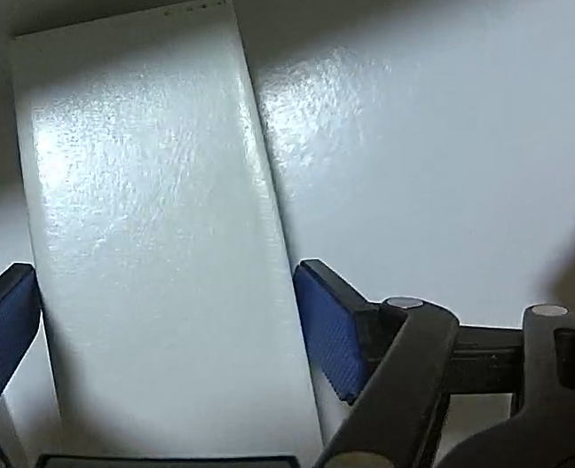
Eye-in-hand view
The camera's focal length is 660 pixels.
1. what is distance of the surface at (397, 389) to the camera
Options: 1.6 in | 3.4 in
3.4 in
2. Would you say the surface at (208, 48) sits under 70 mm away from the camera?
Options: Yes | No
No
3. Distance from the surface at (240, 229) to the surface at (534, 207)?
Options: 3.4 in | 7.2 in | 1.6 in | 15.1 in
3.4 in
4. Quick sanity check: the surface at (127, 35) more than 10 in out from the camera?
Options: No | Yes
No
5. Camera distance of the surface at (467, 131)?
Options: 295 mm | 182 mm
182 mm
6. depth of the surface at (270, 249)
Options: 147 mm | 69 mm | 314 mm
147 mm
